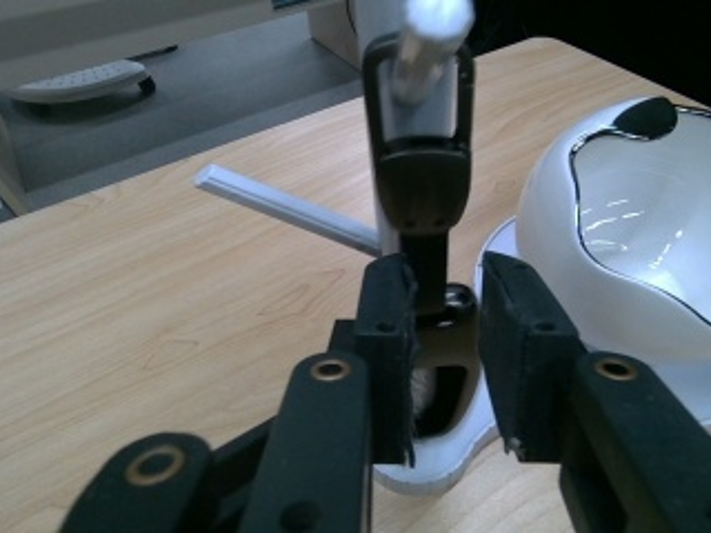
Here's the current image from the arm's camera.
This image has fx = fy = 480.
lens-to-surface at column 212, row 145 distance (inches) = 57
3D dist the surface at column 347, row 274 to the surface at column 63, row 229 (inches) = 8
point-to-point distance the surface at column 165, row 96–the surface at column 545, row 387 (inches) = 72
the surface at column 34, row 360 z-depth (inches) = 11
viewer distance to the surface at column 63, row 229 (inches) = 14
